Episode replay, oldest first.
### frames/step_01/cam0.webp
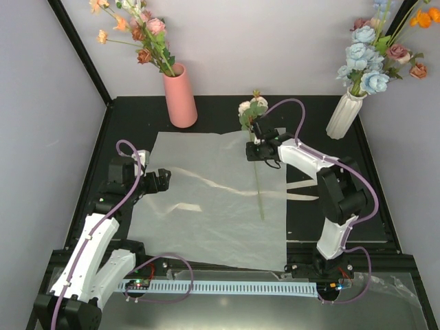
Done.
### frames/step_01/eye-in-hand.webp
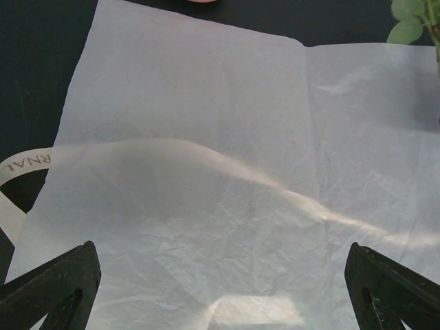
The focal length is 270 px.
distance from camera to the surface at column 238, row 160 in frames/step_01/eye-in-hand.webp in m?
0.293

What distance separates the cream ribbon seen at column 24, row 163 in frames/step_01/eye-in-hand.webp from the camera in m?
0.220

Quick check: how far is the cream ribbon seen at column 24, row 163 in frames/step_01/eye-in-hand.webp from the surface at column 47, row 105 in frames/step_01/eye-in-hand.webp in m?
0.065

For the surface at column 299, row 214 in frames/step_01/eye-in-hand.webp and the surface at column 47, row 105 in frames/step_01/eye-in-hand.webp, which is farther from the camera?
surface at column 299, row 214 in frames/step_01/eye-in-hand.webp

